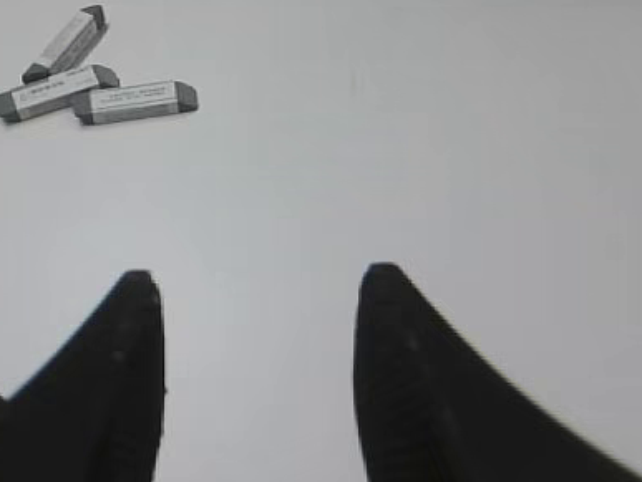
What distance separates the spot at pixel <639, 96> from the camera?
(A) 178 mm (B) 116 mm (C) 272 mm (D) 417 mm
(D)
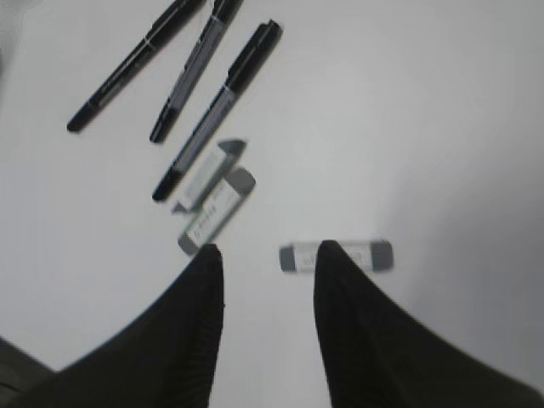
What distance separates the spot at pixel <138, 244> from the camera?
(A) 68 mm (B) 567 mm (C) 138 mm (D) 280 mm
(D)
